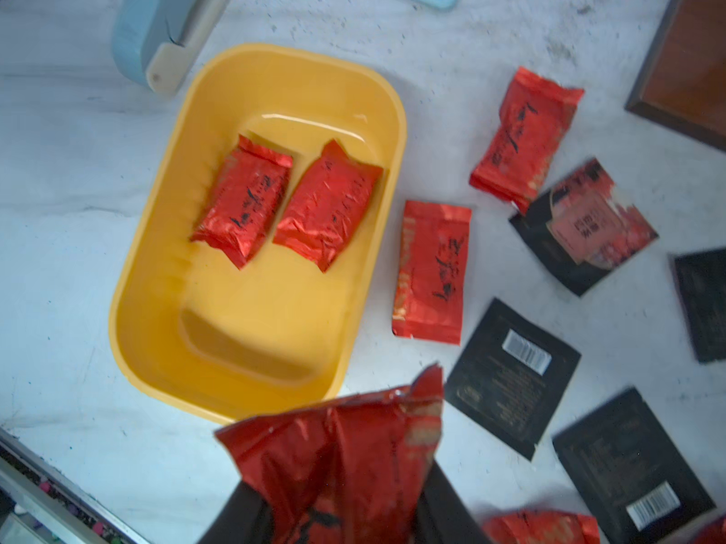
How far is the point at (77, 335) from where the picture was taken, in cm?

25.5 cm.

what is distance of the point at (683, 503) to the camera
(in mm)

246 mm.

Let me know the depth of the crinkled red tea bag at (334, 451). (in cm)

6.7 cm.

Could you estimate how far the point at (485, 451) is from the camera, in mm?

250 mm.

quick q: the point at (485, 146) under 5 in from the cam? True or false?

False.

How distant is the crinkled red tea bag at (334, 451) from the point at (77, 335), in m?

0.314 m.

